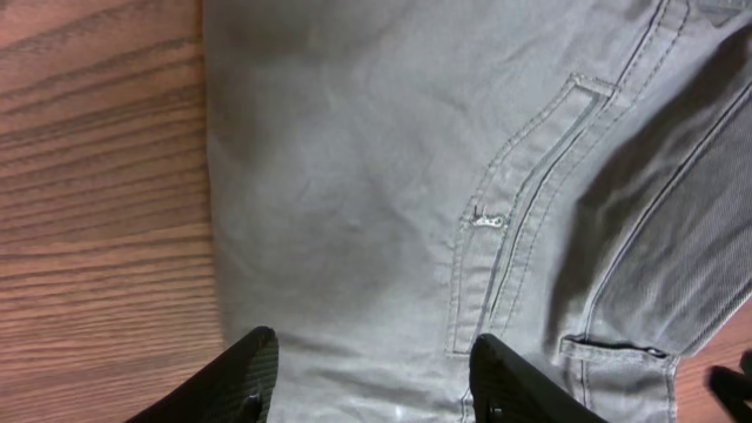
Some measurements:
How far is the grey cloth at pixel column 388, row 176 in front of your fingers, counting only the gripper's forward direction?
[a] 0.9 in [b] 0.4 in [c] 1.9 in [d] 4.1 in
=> [d] 4.1 in
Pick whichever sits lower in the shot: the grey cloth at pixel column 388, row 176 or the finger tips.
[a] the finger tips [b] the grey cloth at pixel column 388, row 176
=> [a] the finger tips
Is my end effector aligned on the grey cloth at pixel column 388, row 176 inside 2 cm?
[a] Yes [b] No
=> [a] Yes
